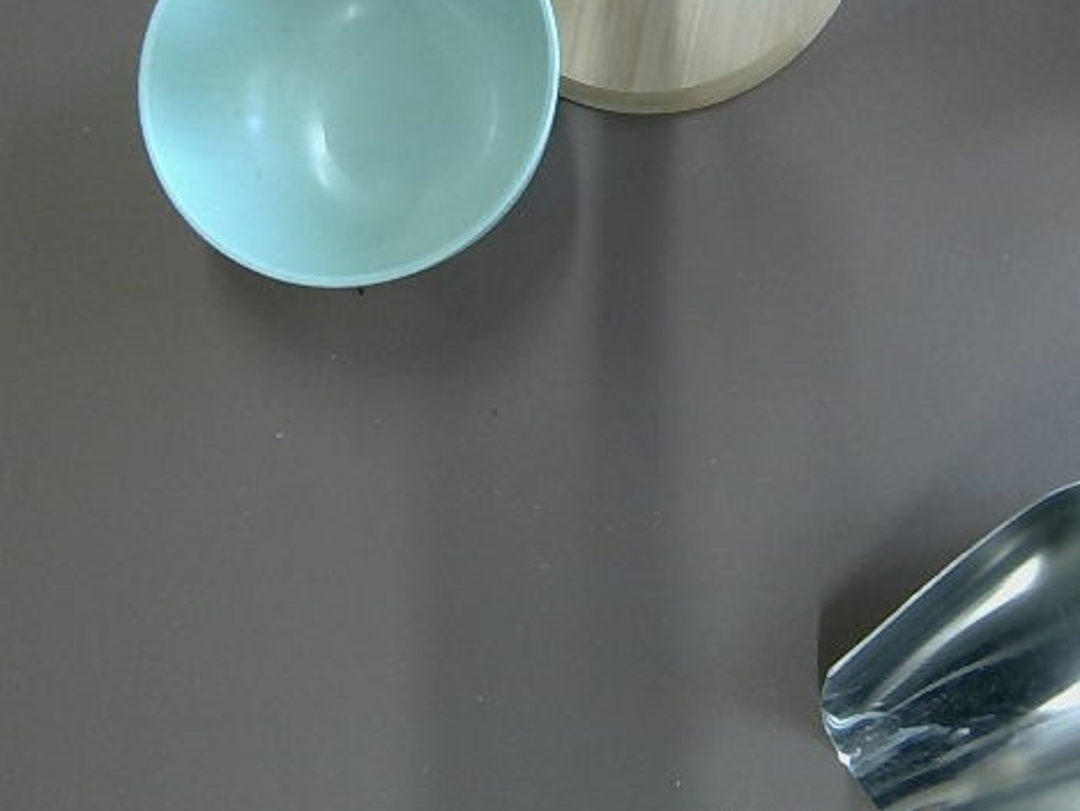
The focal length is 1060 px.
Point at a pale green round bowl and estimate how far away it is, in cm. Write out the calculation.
Position in the image: (353, 49)
Endpoints: (139, 77), (558, 77)
Size in pixels = 558 − 139 = 419 px
Actual size ≈ 13.5 cm
Distance from the camera = focal length × actual size / size in pixels = 1060 × 13.5 / 419 = 34.2 cm
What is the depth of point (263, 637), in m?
0.37
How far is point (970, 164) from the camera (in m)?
0.36
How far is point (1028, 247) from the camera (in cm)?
35.9
